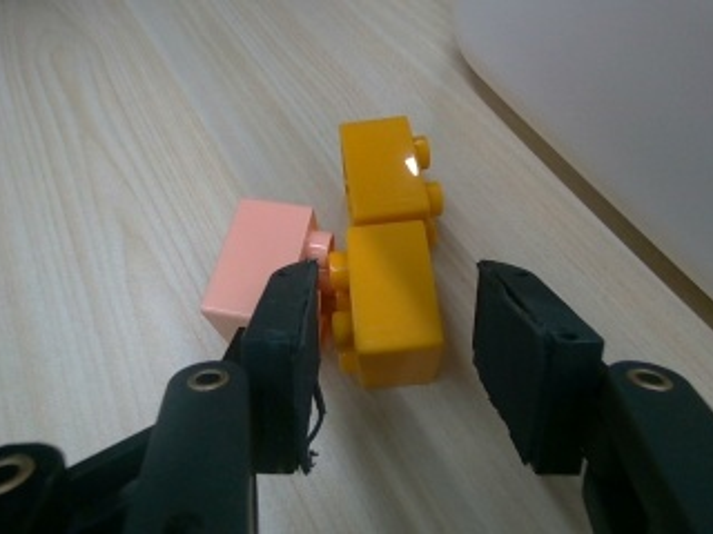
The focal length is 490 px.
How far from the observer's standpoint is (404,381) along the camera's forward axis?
4.71 inches

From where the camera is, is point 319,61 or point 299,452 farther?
point 319,61

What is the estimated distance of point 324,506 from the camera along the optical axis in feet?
0.379

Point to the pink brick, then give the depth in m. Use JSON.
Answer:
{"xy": [257, 261], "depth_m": 0.112}

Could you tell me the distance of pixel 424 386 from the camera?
0.420 feet

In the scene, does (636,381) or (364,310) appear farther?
(364,310)

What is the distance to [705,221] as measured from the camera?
11.4cm

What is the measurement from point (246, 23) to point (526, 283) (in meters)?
0.176

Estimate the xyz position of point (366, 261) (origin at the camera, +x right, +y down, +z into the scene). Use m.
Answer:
(0.002, -0.001, 0.110)

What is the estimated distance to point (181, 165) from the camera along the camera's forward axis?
169 mm

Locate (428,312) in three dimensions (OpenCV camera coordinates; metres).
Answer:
(0.015, 0.010, 0.104)

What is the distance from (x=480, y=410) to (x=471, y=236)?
5.3 cm

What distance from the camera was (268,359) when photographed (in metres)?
0.071

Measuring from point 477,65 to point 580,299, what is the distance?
0.279ft

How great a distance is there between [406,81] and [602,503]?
15.6 cm

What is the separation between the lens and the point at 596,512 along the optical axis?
68 millimetres

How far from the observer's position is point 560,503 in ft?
0.372

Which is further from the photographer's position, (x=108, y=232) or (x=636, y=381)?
(x=108, y=232)
